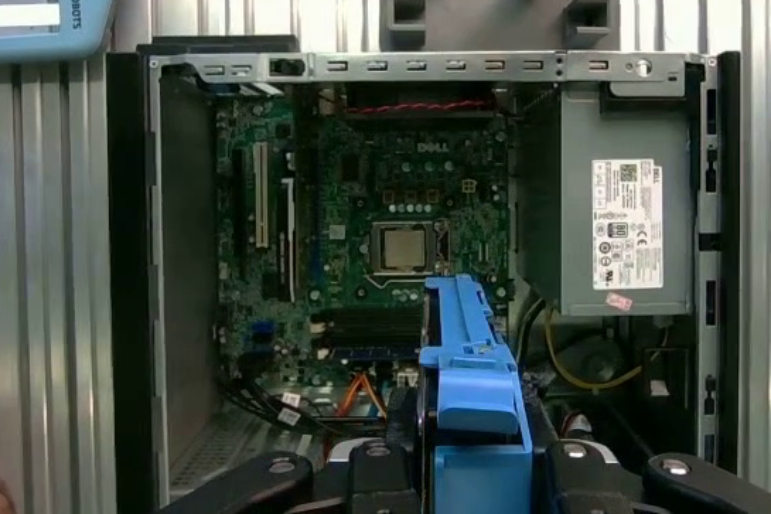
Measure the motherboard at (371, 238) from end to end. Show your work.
Real size ≈ 24.3 cm
Edge pixels: (220, 241), (510, 237)
Size in pixels = √((510 - 220)² + (241 - 237)²) = 290 px
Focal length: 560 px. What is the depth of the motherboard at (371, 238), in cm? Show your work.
Depth = focal length · real size / size in pixels = 560 · 24.3 / 290 = 46.9 cm
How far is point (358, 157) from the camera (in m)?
0.468
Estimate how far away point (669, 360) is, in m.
0.339
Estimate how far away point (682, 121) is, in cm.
33.2
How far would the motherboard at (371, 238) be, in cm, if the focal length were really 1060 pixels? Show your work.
Depth = focal length · real size / size in pixels = 1060 · 24.3 / 290 = 88.8 cm
